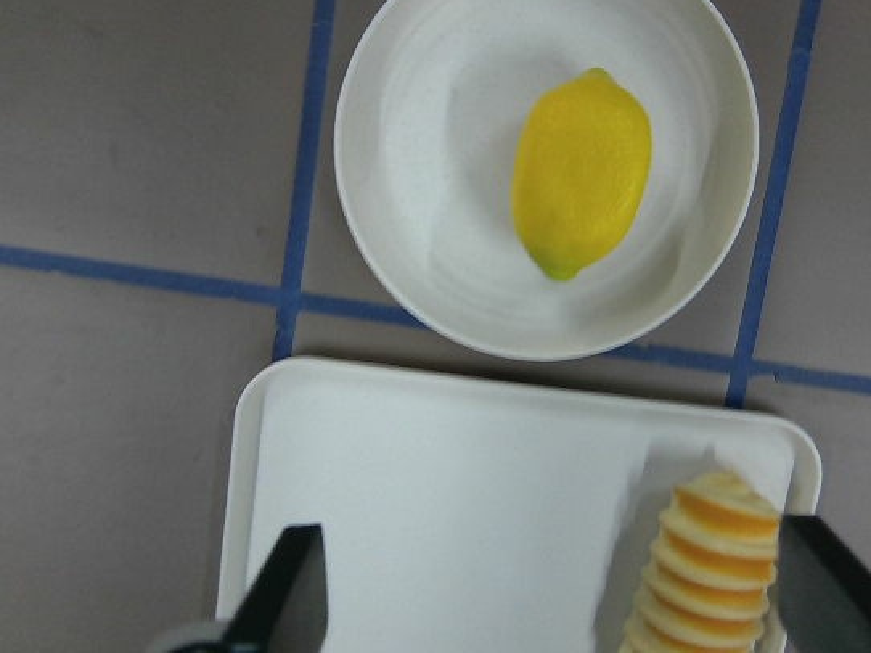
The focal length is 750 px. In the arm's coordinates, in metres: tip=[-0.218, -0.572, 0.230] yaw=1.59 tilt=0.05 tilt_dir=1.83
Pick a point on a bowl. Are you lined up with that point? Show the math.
Bowl: at (523, 8)
Where the gripper would land: (499, 351)
Offset right in the image ≈ 0.016 m
Offset up in the image ≈ 0.164 m
Image right, in the arm's axes = (cos(yaw), sin(yaw)) = (cos(1.59), sin(1.59)) = (-0.019, 1.000)
Image up, in the arm's axes = (-sin(yaw), cos(yaw)) = (-1.000, -0.019)
Move = offset right · image right + offset up · image up = 0.016 · (-0.019, 1.000) + 0.164 · (-1.000, -0.019) = (-0.164, 0.013) m
Goal = tip + move = (-0.218, -0.572) + (-0.164, 0.013) = (-0.382, -0.559) m
Length of the move = √((-0.164)² + 0.013²) = 0.165 m
Lined up (within 0.02 m)? 0.165 ≥ 0.02, so no
